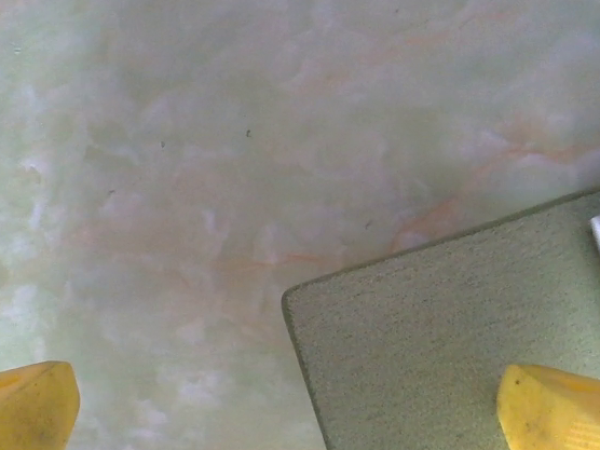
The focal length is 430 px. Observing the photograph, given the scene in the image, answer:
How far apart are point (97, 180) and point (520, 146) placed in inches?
4.97

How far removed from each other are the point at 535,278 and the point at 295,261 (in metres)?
0.06

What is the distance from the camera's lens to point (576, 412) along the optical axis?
0.07 meters

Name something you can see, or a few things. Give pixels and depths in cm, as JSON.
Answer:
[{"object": "bare tabletop", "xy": [174, 162], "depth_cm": 13.1}]

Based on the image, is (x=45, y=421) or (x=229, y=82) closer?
(x=45, y=421)

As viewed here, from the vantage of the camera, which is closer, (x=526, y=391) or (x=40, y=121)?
(x=526, y=391)

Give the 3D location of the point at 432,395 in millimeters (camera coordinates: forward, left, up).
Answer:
(118, -36, -47)

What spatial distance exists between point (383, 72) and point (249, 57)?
0.04m

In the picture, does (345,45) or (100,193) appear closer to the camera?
(345,45)

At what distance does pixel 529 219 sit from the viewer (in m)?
0.11

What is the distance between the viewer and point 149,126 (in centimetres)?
13.2

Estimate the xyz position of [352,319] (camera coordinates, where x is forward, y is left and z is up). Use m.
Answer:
(0.121, -0.015, -0.027)

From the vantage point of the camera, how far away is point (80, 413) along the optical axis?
147 mm

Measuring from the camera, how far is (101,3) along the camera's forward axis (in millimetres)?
132

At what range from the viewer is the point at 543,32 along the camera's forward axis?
0.10m

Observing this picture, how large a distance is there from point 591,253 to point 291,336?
0.08 m

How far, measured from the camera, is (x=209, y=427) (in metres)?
0.14

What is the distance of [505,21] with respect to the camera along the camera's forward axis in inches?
4.21
